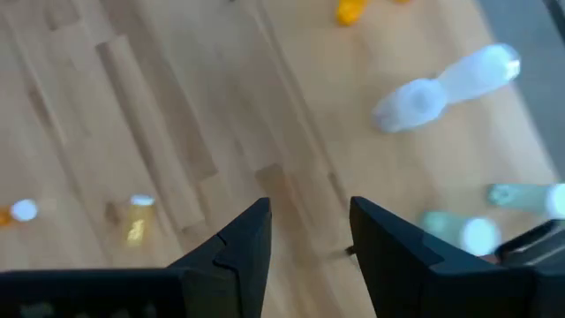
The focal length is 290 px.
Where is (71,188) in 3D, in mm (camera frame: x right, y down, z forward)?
(-291, 39, 378)

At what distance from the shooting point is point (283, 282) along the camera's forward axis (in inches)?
15.57

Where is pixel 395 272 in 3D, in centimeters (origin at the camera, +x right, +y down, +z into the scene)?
(2.7, 2.8, 7.1)

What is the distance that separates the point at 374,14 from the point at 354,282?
0.34 metres

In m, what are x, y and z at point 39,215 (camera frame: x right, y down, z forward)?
(-0.330, 0.073, 0.373)

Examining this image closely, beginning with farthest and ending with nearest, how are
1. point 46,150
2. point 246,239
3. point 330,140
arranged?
point 46,150, point 330,140, point 246,239

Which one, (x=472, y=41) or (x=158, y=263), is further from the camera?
(x=158, y=263)

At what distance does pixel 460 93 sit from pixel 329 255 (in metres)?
0.27

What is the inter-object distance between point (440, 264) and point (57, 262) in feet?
1.55

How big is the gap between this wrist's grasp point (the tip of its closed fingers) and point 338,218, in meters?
0.31

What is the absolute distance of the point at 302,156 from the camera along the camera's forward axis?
0.41 metres

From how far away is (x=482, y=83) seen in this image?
0.720ft

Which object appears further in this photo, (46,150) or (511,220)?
(46,150)

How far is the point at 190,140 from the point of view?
395 mm

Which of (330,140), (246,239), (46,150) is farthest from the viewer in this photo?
(46,150)

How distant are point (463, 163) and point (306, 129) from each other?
0.20 m

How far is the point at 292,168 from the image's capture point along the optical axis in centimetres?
40.5

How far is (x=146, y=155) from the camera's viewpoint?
0.39 metres

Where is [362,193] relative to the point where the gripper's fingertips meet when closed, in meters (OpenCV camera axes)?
(0.056, 0.012, 0.149)

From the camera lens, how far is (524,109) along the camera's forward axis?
27.5 centimetres

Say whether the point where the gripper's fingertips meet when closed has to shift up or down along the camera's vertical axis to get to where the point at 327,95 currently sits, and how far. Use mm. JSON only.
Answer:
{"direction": "up", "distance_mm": 76}

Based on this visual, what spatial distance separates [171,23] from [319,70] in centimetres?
26.2

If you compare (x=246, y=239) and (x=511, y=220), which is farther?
(x=511, y=220)

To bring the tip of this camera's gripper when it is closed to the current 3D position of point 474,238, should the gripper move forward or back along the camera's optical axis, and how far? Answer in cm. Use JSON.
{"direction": "forward", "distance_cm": 9.1}

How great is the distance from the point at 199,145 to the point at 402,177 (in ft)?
0.88

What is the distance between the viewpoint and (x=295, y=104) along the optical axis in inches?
16.12

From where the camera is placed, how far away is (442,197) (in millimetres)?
264
